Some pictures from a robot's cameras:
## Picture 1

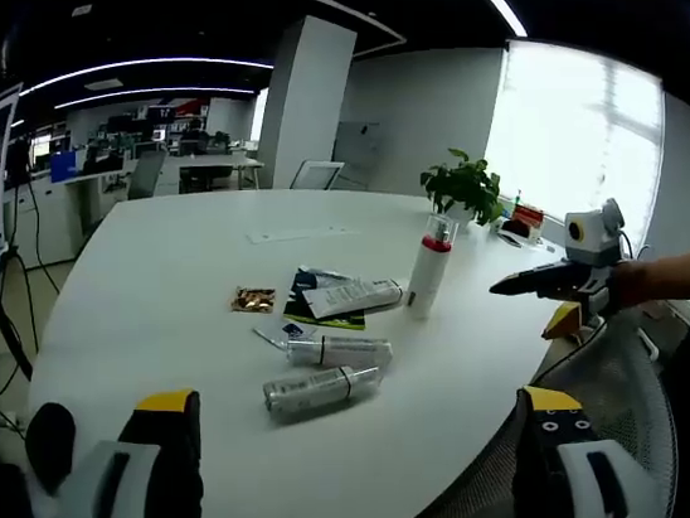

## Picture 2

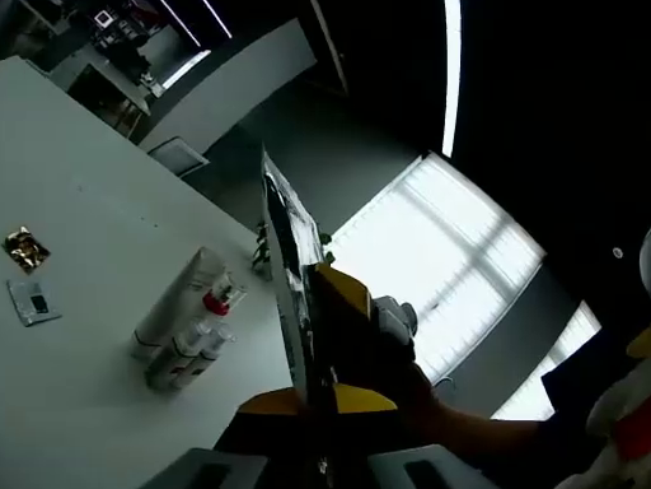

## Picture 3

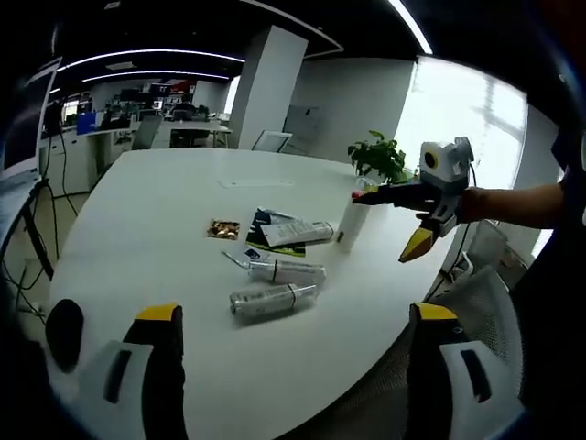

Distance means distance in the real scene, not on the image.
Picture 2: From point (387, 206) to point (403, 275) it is 76.2cm.
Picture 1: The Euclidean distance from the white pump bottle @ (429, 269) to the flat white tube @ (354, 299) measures 12.3cm.
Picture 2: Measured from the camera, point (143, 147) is 222.1cm away.
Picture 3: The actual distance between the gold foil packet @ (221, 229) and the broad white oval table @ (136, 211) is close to 22.4cm.
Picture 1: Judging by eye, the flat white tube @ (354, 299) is 40.3cm from the camera.
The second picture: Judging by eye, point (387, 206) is 281.2cm from the camera.
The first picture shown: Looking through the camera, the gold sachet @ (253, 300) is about 38.9cm away.
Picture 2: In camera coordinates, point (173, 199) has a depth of 86.3cm.
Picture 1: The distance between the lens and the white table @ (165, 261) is 44.7cm.
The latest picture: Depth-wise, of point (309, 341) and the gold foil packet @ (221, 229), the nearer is point (309, 341).
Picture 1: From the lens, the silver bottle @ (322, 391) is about 23.2cm away.
